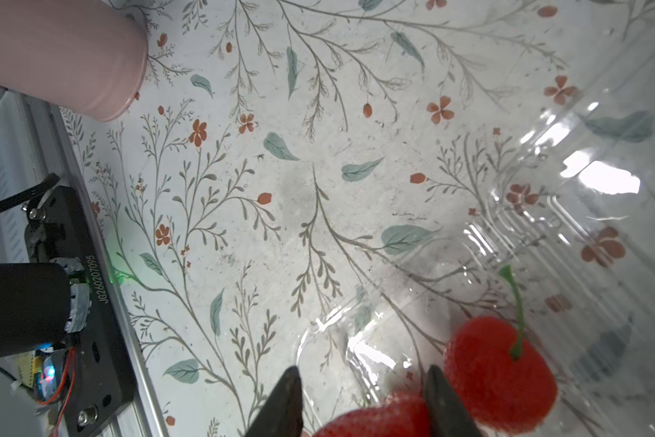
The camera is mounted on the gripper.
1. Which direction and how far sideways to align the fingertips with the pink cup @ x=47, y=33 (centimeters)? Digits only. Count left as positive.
+22
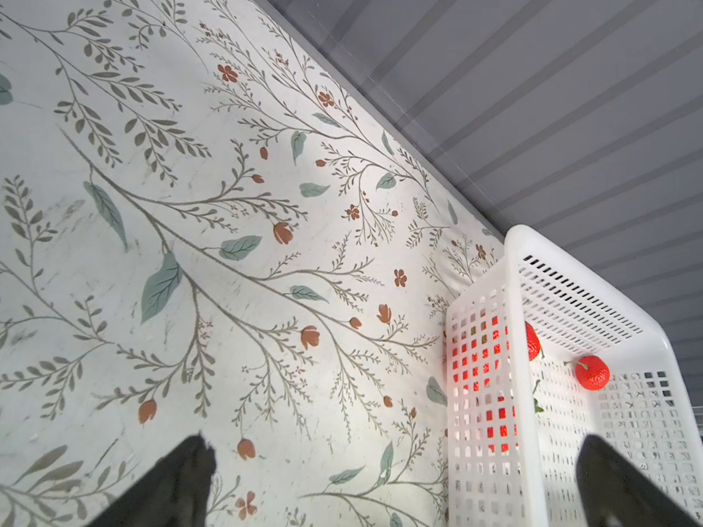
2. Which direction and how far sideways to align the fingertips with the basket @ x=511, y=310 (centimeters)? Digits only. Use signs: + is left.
-8
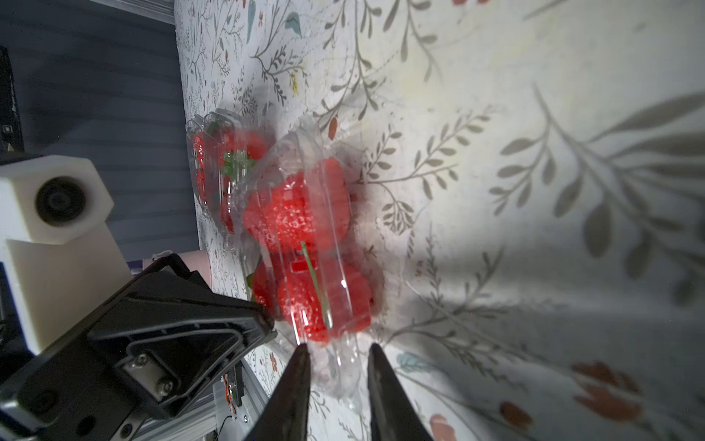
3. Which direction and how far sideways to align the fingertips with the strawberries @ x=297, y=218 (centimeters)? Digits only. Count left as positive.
+2
